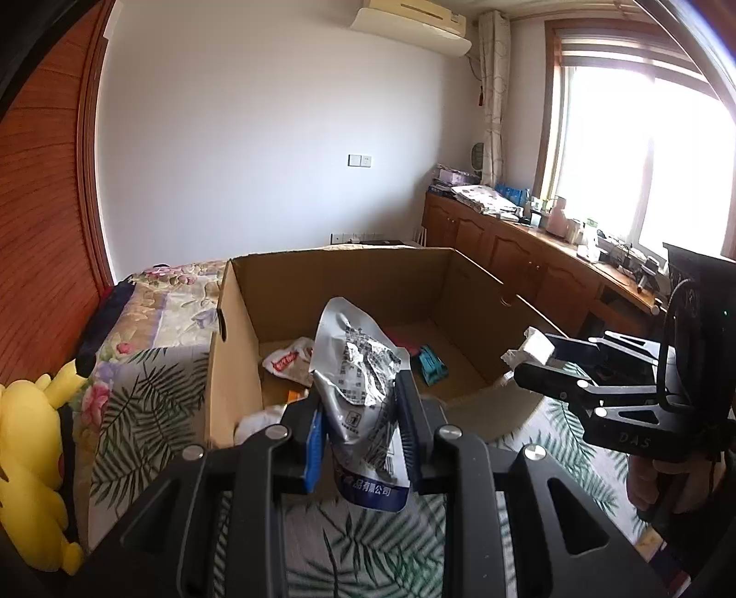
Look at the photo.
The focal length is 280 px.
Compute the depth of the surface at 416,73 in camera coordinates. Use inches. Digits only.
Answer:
60.4
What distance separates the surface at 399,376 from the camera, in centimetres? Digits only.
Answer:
11.3
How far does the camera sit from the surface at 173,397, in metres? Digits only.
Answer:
0.256
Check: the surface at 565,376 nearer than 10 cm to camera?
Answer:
no
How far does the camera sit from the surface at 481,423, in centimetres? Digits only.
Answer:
19.8
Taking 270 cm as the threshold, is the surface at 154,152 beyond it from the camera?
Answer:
no
